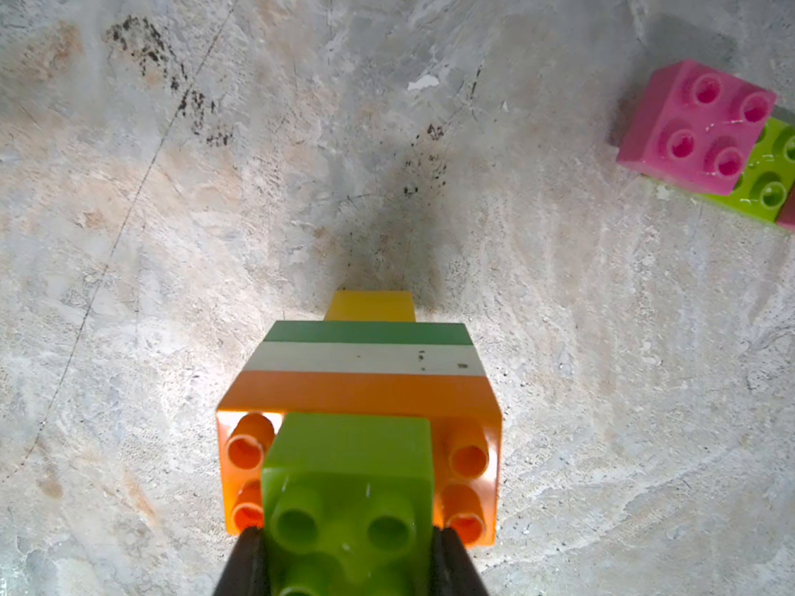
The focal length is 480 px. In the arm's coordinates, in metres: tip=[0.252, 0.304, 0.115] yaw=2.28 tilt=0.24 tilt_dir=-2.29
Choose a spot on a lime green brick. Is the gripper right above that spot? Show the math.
Lime green brick: at (350, 473)
Going straight down, the gripper lands at: (357, 555)
Offset right in the image ≈ -0.001 m
Offset up in the image ≈ 0.021 m
Image right, in the arm's axes = (cos(yaw), sin(yaw)) = (cos(2.28), sin(2.28)) = (-0.651, 0.759)
Image up, in the arm's axes = (-sin(yaw), cos(yaw)) = (-0.759, -0.651)
Move = offset right × image right + offset up × image up = -0.001 × (-0.651, 0.759) + 0.021 × (-0.759, -0.651) = (-0.015, -0.014) m
New position = tip + move = (0.252, 0.304) + (-0.015, -0.014) = (0.237, 0.290) m
Distance to move = √((-0.015)² + (-0.014)²) = 0.021 m
Lined up (within 0.02 m)? 0.021 ≥ 0.02, so no
